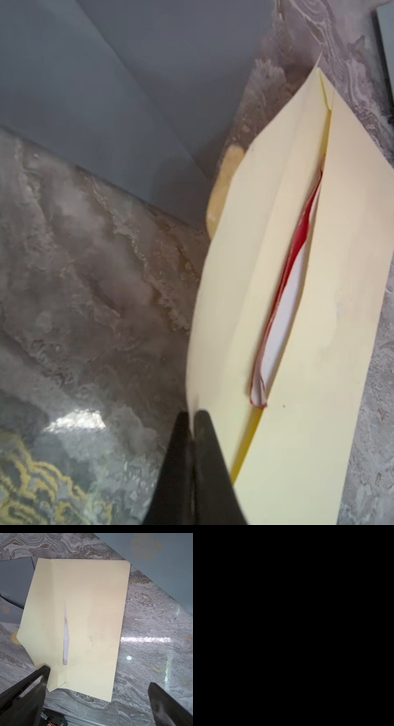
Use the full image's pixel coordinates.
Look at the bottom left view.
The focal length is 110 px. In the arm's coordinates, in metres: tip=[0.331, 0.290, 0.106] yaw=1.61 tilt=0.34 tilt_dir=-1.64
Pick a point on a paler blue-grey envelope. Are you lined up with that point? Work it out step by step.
Paler blue-grey envelope: at (191, 574)
Spot straight below the gripper: (115, 637)
Gap right in the image ≈ 0.074 m
Gap up in the image ≈ 0.086 m
Image right, in the arm's axes = (cos(yaw), sin(yaw)) = (cos(1.61), sin(1.61)) = (-0.039, 0.999)
Image up, in the arm's axes = (-sin(yaw), cos(yaw)) = (-0.999, -0.039)
Move = gap right × image right + gap up × image up = 0.074 × (-0.039, 0.999) + 0.086 × (-0.999, -0.039) = (-0.089, 0.071) m
New position = tip + move = (0.331, 0.290) + (-0.089, 0.071) = (0.242, 0.361) m
Length of the move = √((-0.089)² + 0.071²) = 0.114 m
Lined up (within 0.02 m)? 0.114 ≥ 0.02, so no
